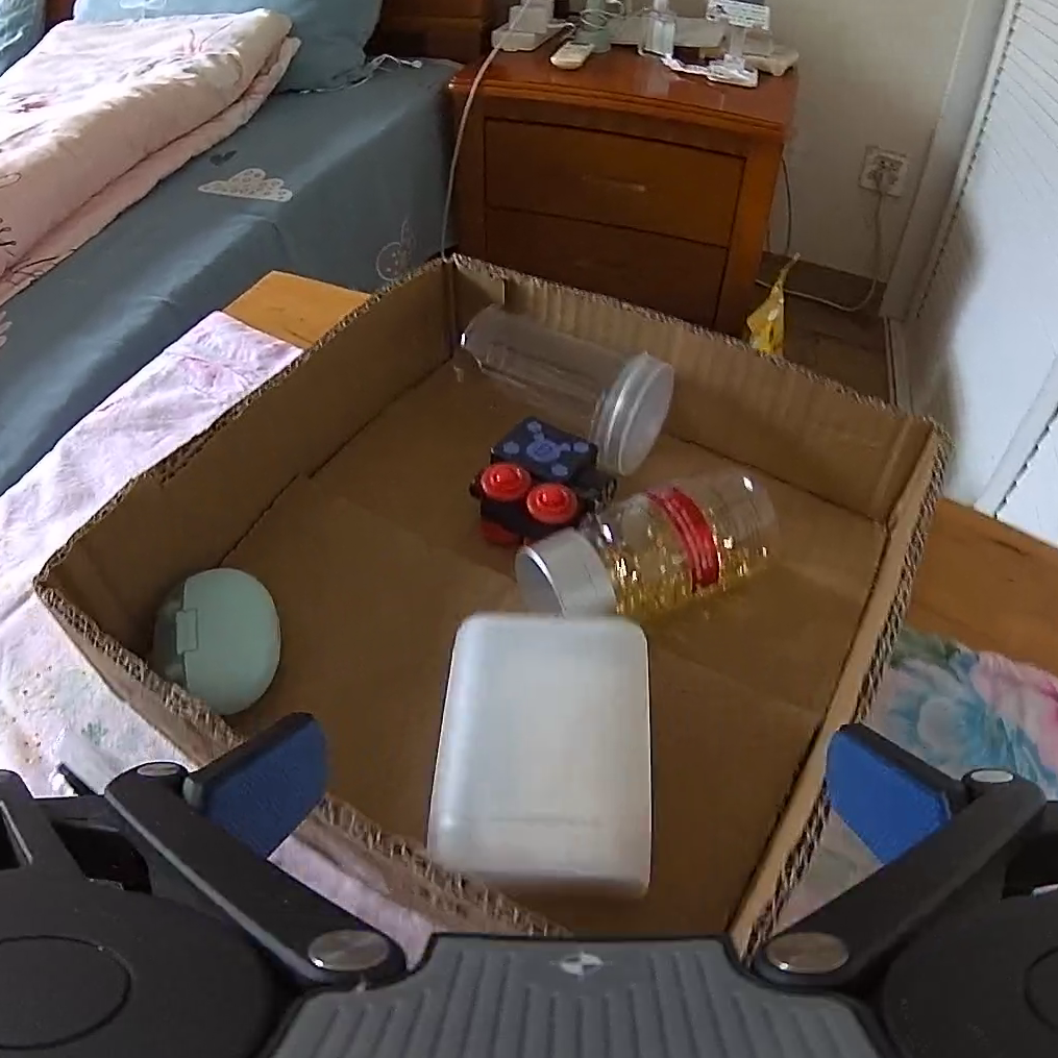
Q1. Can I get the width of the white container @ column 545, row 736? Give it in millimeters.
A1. about 62 millimeters

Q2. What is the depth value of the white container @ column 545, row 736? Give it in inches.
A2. about 9 inches

